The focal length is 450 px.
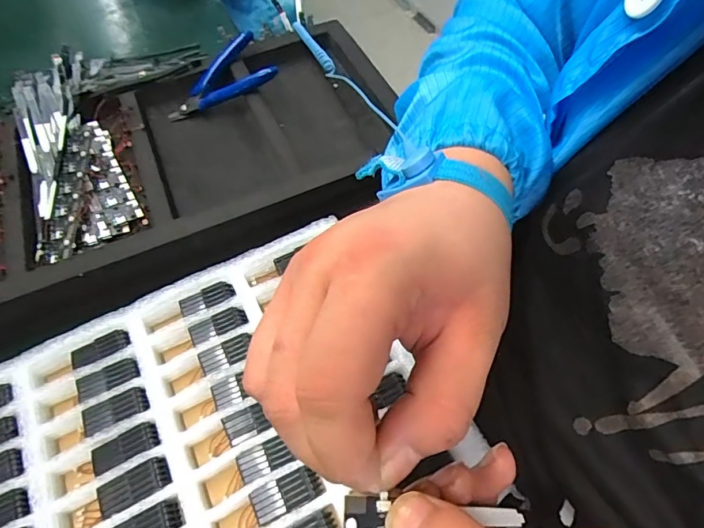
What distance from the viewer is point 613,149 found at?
20.5 cm

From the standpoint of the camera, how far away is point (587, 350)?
22.6 cm

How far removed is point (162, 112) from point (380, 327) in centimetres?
43.6

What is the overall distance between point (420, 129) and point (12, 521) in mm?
322

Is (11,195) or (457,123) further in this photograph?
(11,195)

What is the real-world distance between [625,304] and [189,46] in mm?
608

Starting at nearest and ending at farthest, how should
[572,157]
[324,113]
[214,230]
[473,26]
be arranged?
[572,157] < [473,26] < [214,230] < [324,113]

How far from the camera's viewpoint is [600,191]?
0.208m

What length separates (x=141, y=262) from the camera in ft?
1.205

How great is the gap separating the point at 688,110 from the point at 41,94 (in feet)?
1.710

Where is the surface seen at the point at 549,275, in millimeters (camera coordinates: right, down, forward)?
(107, 6, 242)

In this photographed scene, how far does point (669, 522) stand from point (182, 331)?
29.9 centimetres

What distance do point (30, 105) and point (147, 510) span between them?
1.290 feet

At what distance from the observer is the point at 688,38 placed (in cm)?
17.8

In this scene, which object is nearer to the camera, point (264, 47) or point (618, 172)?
point (618, 172)

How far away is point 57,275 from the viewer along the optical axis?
350 mm

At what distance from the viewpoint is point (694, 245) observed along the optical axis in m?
0.181

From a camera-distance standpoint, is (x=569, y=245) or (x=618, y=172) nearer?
(x=618, y=172)

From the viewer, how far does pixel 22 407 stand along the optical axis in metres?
0.296

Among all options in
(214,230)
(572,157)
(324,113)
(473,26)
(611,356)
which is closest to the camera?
(611,356)

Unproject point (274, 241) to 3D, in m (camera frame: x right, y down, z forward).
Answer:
(-0.061, -0.018, 0.352)

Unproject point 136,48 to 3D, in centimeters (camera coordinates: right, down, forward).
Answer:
(-28.1, -28.2, 58.7)

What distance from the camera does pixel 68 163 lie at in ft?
1.313
